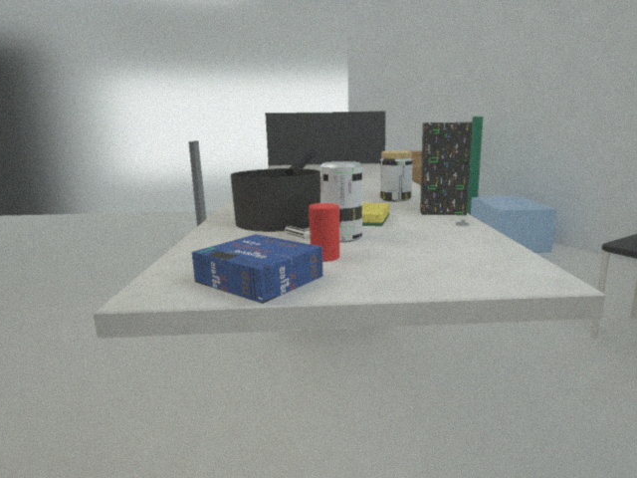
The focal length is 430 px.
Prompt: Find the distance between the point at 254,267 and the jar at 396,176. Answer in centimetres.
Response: roughly 63.0 cm

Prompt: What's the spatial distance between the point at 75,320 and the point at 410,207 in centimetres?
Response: roughly 217.4 cm

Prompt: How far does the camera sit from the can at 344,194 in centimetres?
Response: roughly 65.7 cm

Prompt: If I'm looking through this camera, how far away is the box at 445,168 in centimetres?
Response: roughly 83.4 cm

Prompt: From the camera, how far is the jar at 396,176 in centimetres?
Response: roughly 100.1 cm

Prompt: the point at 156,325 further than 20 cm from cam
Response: yes

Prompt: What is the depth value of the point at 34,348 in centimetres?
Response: roughly 212.3 cm

